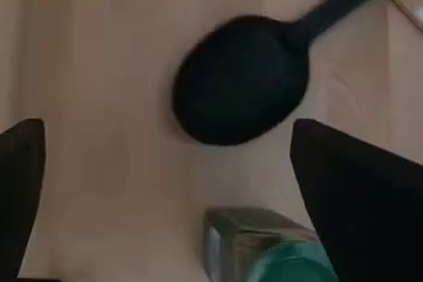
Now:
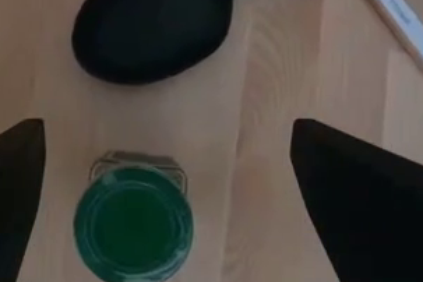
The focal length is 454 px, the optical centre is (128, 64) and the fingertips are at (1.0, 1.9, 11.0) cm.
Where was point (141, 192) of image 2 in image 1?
[297, 266]
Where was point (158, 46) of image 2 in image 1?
[250, 104]
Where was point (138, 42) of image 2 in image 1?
[232, 102]
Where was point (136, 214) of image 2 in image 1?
out of view
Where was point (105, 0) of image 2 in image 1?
[197, 62]
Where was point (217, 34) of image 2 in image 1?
[298, 85]
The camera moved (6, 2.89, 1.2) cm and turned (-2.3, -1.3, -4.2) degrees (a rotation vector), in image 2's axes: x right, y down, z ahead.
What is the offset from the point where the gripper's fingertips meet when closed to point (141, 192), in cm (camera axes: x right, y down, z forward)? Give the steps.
Same point in image 1: (297, 266)
Lens distortion: small
With the camera's turn undone = (297, 266) rotated by (2.3, 1.3, 4.2) degrees = (291, 258)
Parallax in x = 291 − 141 = 150 px
Pixels from centre = 291 − 128 = 163 px
Depth = (focal length × move right − pixels from centre × move ahead) / parallax = (454 × 6 − 163 × 1.2) / 150 = (2724 − 195.6) / 150 = 2528.4 / 150 = 16.9 cm
Right of the camera = (x − centre x) × depth / focal length = (141 − 128) × 16.9 / 454 = 0.5 cm
Down from the camera = (y − centre y) × depth / focal length = (192 − 64) × 16.9 / 454 = 4.8 cm
From the fingertips = (right, down, depth) − fingertips = (0.5, 4.8, 16.9) − (1.0, 1.9, 11.0) = (-0.5, 2.9, 5.9) cm
Between the fingers? no
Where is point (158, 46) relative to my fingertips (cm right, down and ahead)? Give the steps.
Same point in image 1: (250, 104)
Lens distortion: small
With the camera's turn undone = (250, 104) rotated by (2.3, 1.3, 4.2) degrees = (258, 95)
Parallax in x = 258 − 158 = 100 px
Pixels from centre = 258 − 128 = 130 px
Depth = (focal length × move right − pixels from centre × move ahead) / parallax = (454 × 6 − 130 × 1.2) / 100 = (2724 − 156) / 100 = 2568 / 100 = 25.7 cm
Right of the camera = (x − centre x) × depth / focal length = (158 − 128) × 25.7 / 454 = 1.7 cm
Down from the camera = (y − centre y) × depth / focal length = (46 − 64) × 25.7 / 454 = -1.0 cm
From the fingertips = (right, down, depth) − fingertips = (1.7, -1.0, 25.7) − (1.0, 1.9, 11.0) = (0.7, -2.9, 14.7) cm
Between the fingers? no
